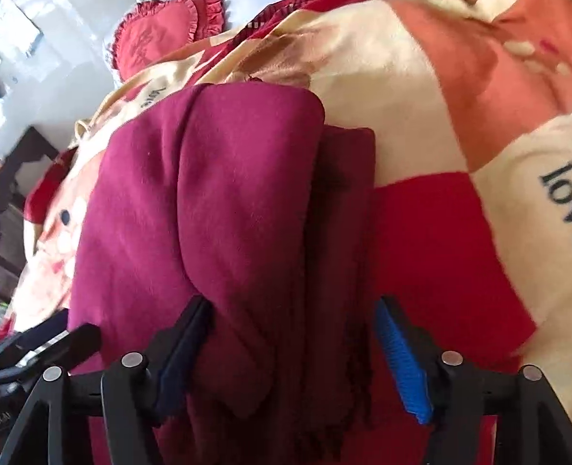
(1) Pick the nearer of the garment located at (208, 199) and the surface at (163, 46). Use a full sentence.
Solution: Looking at the garment located at (208, 199) and the surface at (163, 46), the camera sits closer to the garment located at (208, 199).
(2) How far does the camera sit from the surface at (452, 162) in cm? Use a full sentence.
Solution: The photo places the surface at (452, 162) at a depth of 15.0 cm.
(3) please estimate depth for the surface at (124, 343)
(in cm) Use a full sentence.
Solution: Relative to the camera, the surface at (124, 343) sits at a depth of 12.8 cm.
